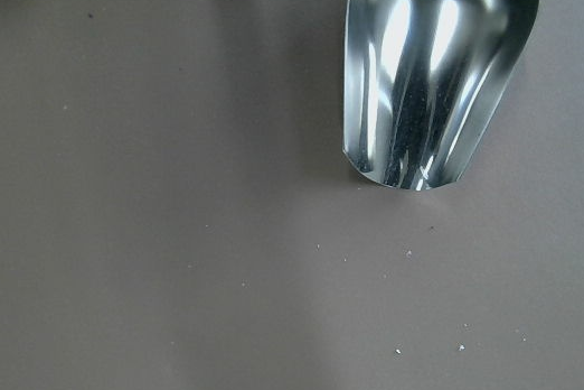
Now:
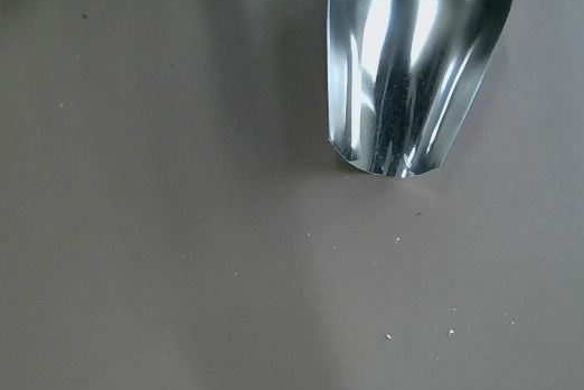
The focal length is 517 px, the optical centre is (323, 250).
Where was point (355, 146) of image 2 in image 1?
[370, 157]
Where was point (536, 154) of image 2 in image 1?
[552, 169]
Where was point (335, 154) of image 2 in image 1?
[347, 165]
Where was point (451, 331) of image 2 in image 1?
[461, 347]
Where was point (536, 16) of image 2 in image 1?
[556, 29]
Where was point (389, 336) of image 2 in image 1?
[399, 351]
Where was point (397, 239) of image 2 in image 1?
[409, 252]
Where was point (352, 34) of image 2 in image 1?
[371, 42]
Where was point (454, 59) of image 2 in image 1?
[474, 72]
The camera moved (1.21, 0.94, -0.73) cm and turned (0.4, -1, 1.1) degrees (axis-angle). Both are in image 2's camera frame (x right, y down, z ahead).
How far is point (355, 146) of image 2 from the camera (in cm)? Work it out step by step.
Same point in image 1: (370, 157)
Lens distortion: small
Without the rotation = (370, 157) rotated by (-0.4, 1, -1.1) degrees = (377, 160)
Parallax in x = 377 - 355 = 22 px
Pixels from centre = 377 - 323 = 54 px
Depth = (focal length × move right - pixels from centre × move ahead) / parallax = (517 × 1.21 - 54 × (-0.73)) / 22 = (625.57 - (-39.42)) / 22 = 664.99 / 22 = 30.2 cm
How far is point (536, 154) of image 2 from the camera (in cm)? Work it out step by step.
Same point in image 1: (552, 169)
Lens distortion: small
Without the rotation = (552, 169) rotated by (-0.4, 1, -1.1) degrees = (561, 168)
Parallax in x = 561 - 536 = 25 px
Pixels from centre = 561 - 323 = 238 px
Depth = (focal length × move right - pixels from centre × move ahead) / parallax = (517 × 1.21 - 238 × (-0.73)) / 25 = (625.57 - (-173.74)) / 25 = 799.31 / 25 = 32.0 cm
